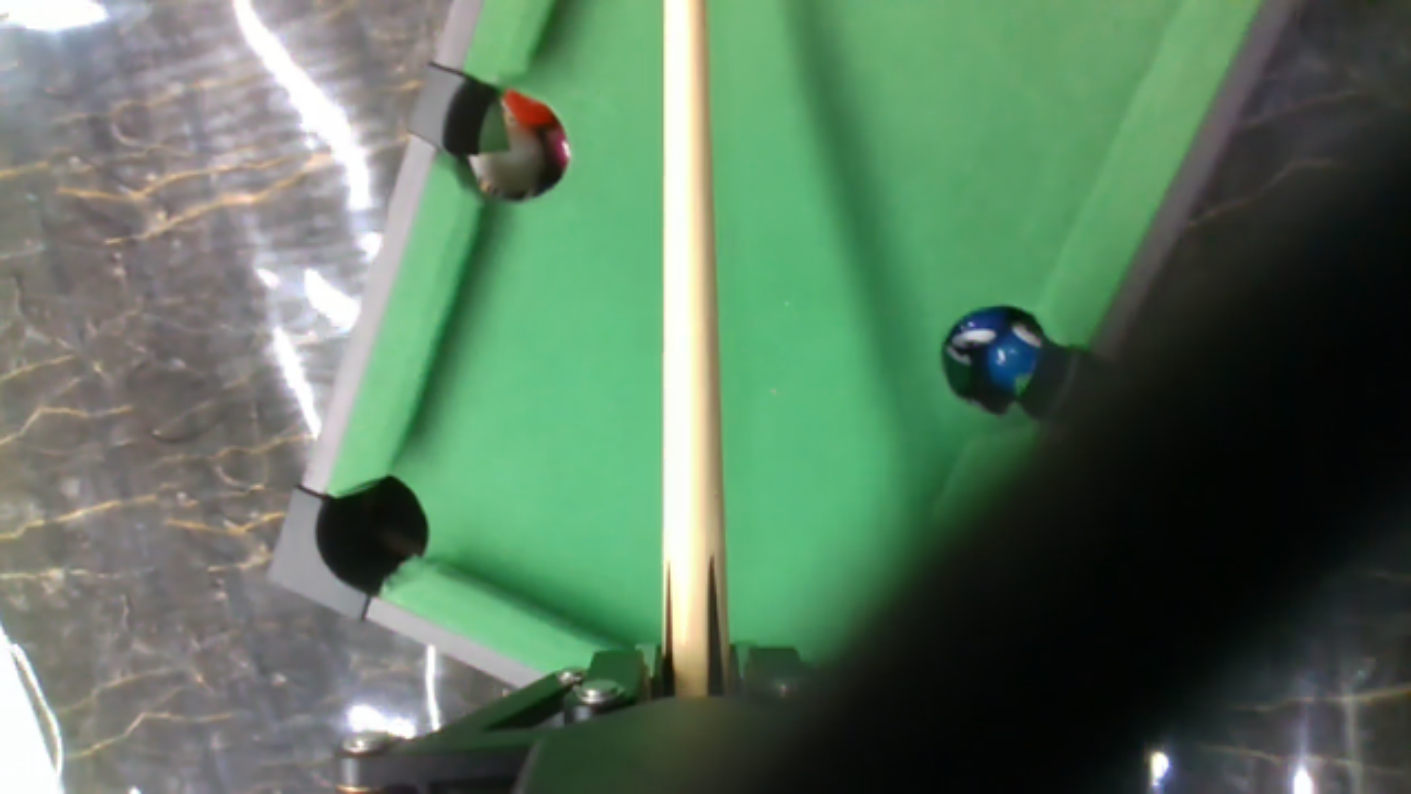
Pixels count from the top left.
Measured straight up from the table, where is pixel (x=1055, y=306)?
1.5 cm.
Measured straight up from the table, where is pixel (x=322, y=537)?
1.8 cm.
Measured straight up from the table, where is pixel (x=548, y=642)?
1.6 cm.
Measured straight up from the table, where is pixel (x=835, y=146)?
0.0 cm.
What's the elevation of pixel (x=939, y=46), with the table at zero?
0.0 cm.
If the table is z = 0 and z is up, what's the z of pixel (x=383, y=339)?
1.8 cm.
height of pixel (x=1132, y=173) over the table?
1.5 cm.
